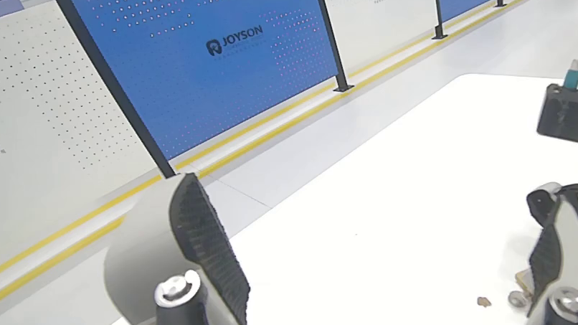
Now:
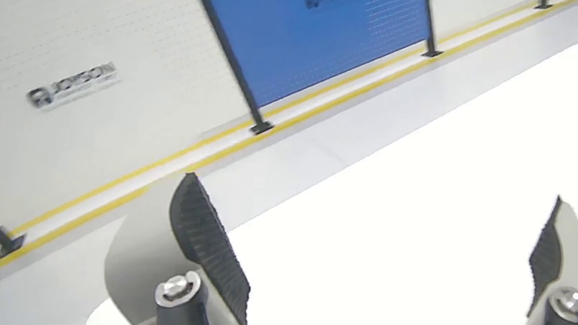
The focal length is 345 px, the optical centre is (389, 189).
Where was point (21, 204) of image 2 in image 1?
out of view
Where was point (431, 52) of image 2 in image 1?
[342, 86]
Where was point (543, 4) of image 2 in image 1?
[439, 35]
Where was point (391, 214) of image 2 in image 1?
[302, 265]
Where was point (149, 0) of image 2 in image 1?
[32, 60]
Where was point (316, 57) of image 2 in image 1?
[225, 101]
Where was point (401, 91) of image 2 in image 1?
[317, 127]
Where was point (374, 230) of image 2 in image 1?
[287, 284]
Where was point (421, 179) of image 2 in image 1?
[329, 225]
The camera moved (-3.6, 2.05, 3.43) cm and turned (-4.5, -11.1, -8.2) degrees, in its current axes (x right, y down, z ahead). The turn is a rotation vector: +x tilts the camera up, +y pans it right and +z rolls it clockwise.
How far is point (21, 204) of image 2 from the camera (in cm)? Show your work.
Same point in image 1: out of view, so can't triangulate
Depth by eye ≈ 162.2 cm
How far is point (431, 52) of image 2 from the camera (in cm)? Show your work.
Same point in image 1: (342, 86)
Lens distortion: small
With the camera's turn undone = (342, 86) rotated by (4.5, 11.1, 8.2) degrees = (426, 55)
Parallax in x = 426 - 431 = -5 px, too small to triangulate
Depth by eye ≈ 261.8 cm
